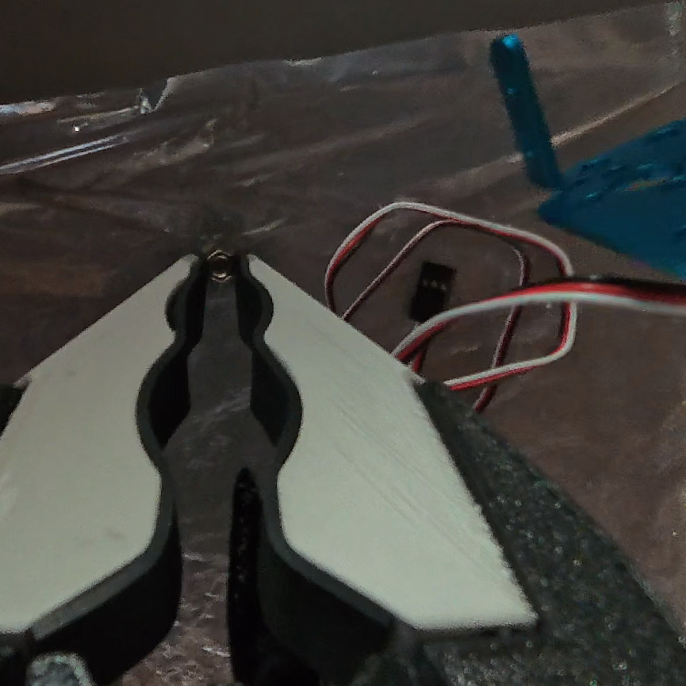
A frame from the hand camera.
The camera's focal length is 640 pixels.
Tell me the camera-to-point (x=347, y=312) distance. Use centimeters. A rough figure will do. 16 centimeters
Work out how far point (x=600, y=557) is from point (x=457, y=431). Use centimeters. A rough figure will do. 2 centimeters
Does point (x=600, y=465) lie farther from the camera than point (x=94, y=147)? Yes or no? Yes
